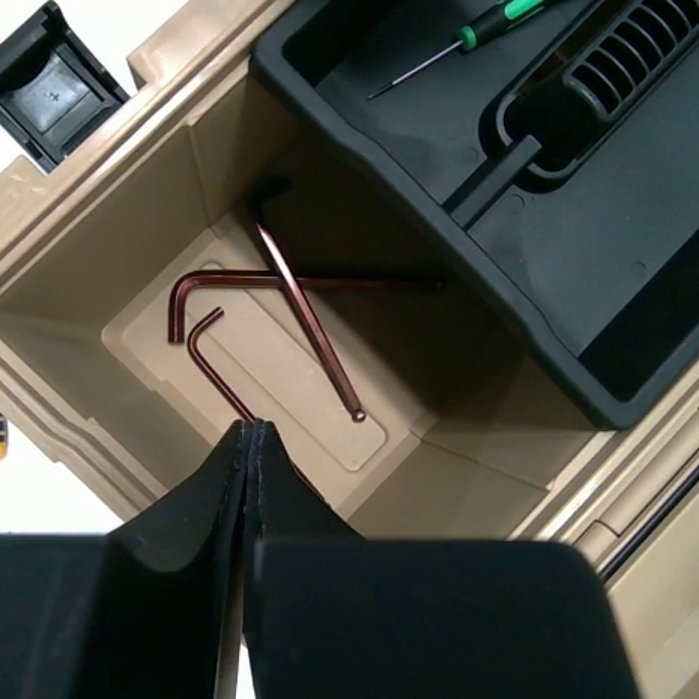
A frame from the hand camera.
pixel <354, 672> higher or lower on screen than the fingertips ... Lower.
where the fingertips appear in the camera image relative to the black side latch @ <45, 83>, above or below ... Below.
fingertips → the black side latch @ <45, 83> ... 192 millimeters.
